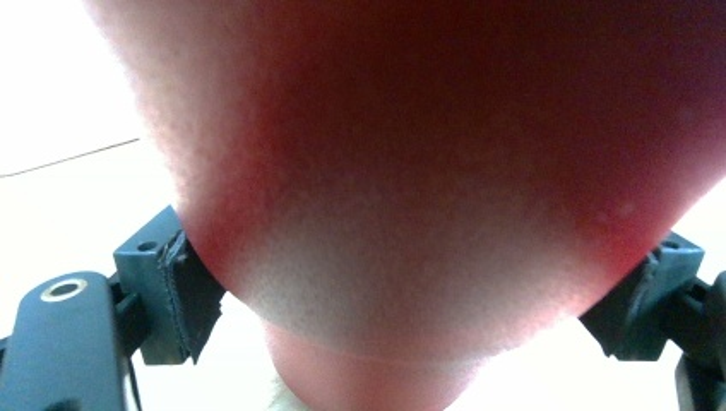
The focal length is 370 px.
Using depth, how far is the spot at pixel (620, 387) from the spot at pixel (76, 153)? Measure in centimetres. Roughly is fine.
Roughly 24 cm in a straight line.

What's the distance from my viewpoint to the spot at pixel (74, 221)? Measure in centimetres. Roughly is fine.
Roughly 15 cm from the viewpoint.

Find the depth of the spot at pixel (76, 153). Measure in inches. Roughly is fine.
The depth is 7 in.

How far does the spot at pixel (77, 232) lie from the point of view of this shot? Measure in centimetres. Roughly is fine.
The spot at pixel (77, 232) sits about 14 cm away.

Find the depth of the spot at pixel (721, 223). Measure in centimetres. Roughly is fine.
Depth: 19 cm.

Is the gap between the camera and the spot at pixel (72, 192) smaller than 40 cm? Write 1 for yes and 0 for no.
1

